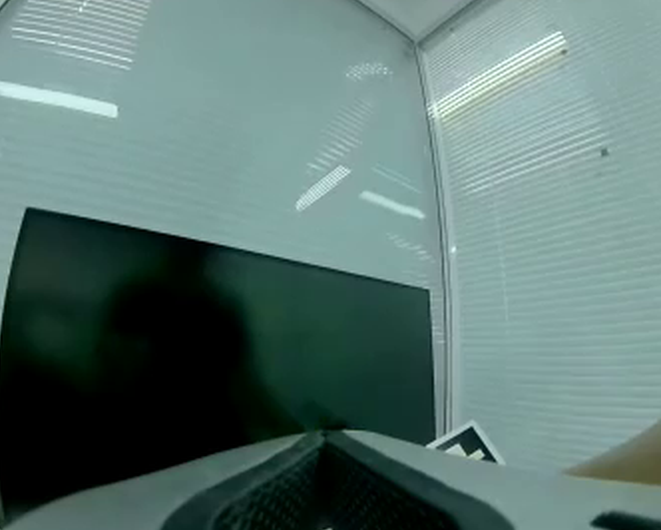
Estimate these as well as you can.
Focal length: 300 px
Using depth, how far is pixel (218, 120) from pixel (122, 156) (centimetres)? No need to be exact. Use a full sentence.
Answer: A straight line from pixel (218, 120) to pixel (122, 156) would be 21 centimeters long.
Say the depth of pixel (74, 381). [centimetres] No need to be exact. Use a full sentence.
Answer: From the lens, pixel (74, 381) is about 21 centimeters away.
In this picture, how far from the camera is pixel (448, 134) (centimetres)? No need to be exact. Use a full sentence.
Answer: Pixel (448, 134) sits 100 centimeters from the camera.
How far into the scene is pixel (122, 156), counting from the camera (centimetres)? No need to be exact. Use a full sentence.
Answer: From the lens, pixel (122, 156) is about 45 centimeters away.
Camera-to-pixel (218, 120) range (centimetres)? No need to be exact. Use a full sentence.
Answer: Relative to the camera, pixel (218, 120) sits at a depth of 58 centimeters.
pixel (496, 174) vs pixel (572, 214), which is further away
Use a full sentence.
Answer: Of the pair pixel (496, 174) and pixel (572, 214), the one farther out is pixel (496, 174).
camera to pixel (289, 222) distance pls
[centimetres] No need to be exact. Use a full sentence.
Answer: From the viewpoint of this photo, pixel (289, 222) is 63 centimeters away.
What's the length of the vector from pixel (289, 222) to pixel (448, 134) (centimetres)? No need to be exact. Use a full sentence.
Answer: As the crow flies, pixel (289, 222) to pixel (448, 134) is 73 centimeters.
